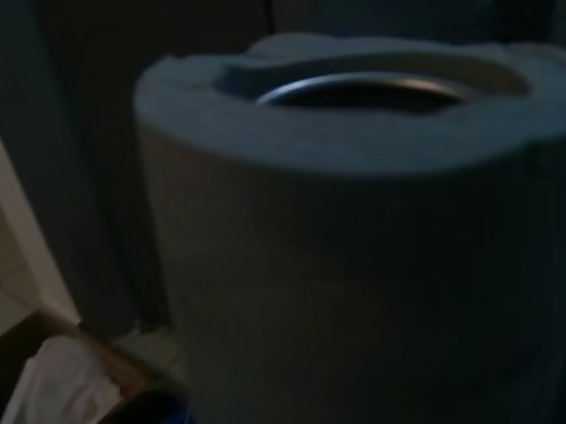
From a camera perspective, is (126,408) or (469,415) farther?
(126,408)

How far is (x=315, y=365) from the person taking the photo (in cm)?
6.4

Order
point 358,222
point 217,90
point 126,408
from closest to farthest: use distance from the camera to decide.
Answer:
point 358,222, point 217,90, point 126,408

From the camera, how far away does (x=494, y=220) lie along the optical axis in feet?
0.20

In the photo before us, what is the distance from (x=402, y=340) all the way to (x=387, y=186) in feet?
0.06

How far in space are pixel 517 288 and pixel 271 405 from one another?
0.03 m

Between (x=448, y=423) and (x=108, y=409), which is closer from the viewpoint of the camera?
(x=448, y=423)

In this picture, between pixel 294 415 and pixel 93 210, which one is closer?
pixel 294 415

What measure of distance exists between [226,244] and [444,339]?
0.080ft

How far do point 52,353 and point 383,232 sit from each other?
87.8cm

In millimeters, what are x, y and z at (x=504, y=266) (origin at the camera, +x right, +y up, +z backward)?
(24, -6, -64)

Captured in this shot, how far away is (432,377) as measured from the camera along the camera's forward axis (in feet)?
0.21

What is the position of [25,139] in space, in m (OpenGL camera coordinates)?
(-0.362, 0.103, -0.839)

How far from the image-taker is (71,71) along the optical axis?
802 millimetres

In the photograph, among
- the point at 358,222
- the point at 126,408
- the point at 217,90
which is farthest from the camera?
the point at 126,408

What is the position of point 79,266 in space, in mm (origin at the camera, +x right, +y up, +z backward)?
(-324, -86, -959)

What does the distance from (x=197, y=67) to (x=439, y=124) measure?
40mm

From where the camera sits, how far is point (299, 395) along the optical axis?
67mm

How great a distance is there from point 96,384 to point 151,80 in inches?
32.61

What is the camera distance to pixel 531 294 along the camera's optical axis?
68 mm

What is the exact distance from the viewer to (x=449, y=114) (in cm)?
6.3

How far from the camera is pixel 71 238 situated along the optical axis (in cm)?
93.3

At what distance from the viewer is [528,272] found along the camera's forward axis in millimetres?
67
